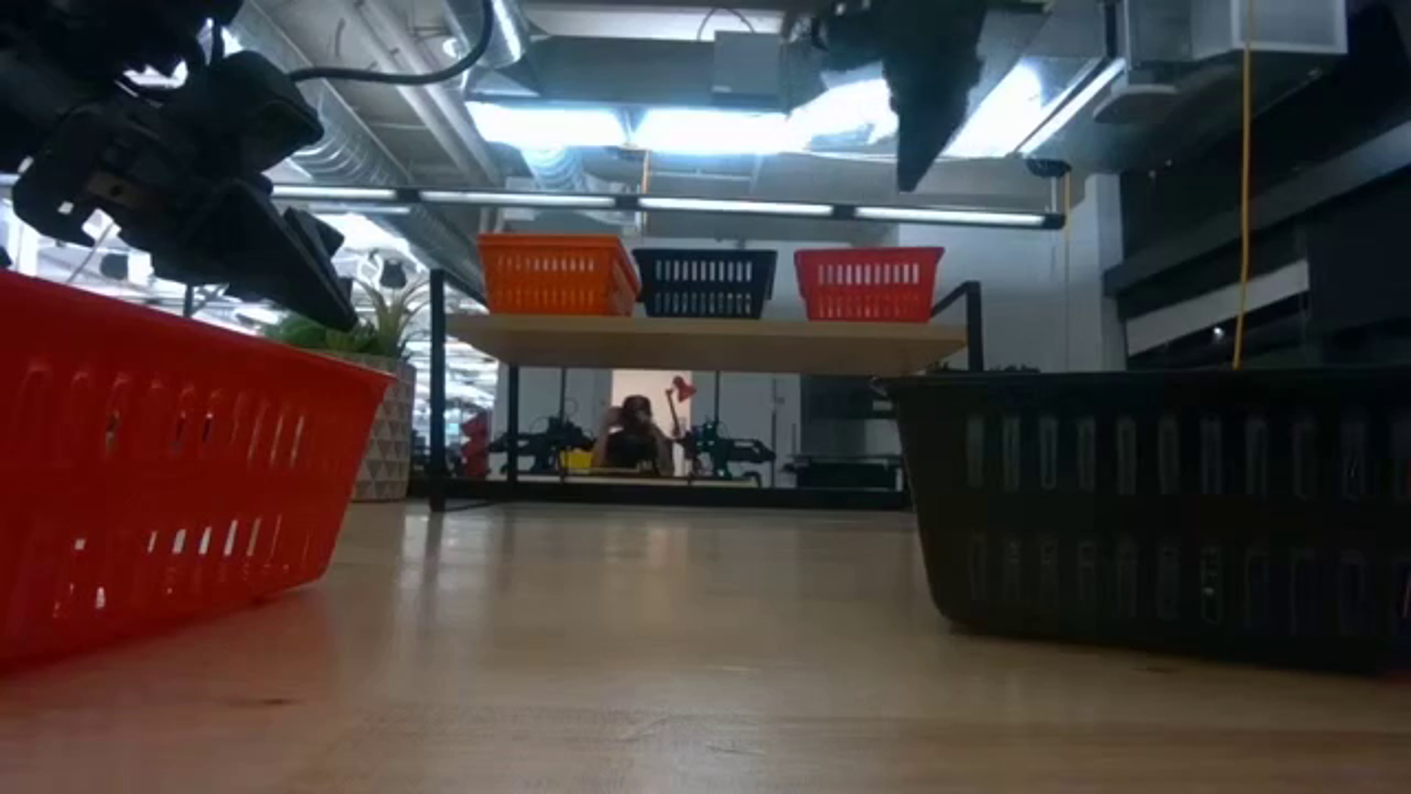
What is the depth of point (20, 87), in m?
0.346
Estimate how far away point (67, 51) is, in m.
0.367
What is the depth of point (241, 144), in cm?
37.4
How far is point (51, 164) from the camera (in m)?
0.281
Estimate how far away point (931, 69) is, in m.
0.489
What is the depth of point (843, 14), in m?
0.506
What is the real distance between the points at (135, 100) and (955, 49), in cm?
47.5
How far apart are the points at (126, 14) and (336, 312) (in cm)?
17.5
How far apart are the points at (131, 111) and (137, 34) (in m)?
0.113
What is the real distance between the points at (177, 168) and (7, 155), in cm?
11.9
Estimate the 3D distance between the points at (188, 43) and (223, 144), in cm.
6.6
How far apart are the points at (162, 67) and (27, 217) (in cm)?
13.8
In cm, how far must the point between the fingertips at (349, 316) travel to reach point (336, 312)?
0.9
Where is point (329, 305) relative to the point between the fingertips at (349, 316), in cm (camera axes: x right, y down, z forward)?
-0.5, -0.5, -1.0
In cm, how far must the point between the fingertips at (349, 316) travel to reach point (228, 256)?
6.1
